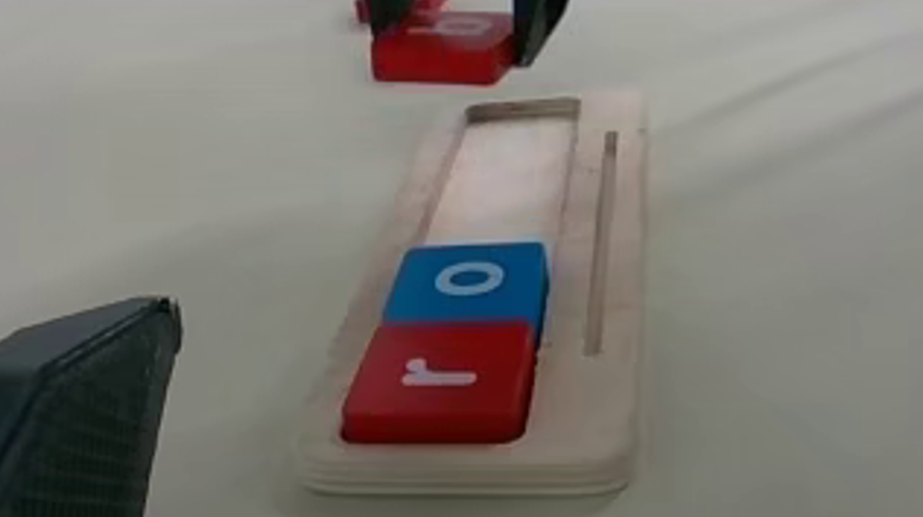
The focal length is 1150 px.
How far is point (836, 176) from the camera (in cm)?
28.1
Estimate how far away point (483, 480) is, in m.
0.195
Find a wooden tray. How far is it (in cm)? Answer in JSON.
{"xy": [550, 167], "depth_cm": 29.1}
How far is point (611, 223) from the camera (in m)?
0.260
